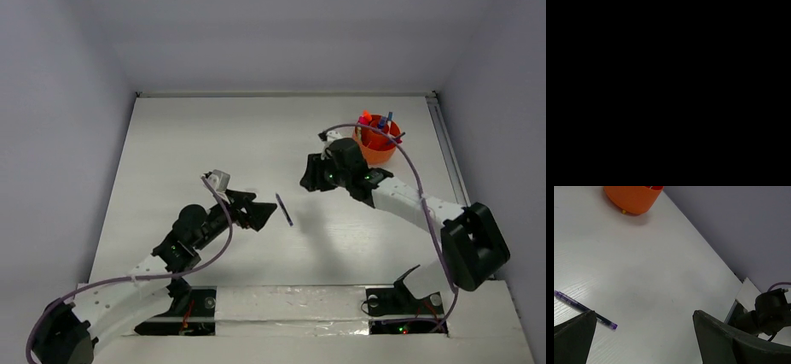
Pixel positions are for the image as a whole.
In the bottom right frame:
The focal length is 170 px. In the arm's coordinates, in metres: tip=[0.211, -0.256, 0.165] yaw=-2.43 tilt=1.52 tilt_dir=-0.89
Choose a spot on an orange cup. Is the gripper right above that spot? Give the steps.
Orange cup: pixel (633, 195)
Going straight down, the gripper lands at: (595, 357)
Offset right in the picture ≈ 0.002 m
Offset up in the picture ≈ 0.370 m
Picture right, in the arm's axes = (cos(yaw), sin(yaw)) = (cos(-2.43), sin(-2.43)) = (-0.757, -0.653)
Picture up, in the arm's axes = (-sin(yaw), cos(yaw)) = (0.653, -0.757)
Move = offset right * picture right + offset up * picture up = 0.002 * (-0.757, -0.653) + 0.370 * (0.653, -0.757) = (0.240, -0.281) m
Target = tip + move = (0.211, -0.256) + (0.240, -0.281) = (0.451, -0.537) m
Length of the move = sqrt(0.240^2 + (-0.281)^2) = 0.370 m
Lined up (within 0.02 m)? 0.370 >= 0.02, so no
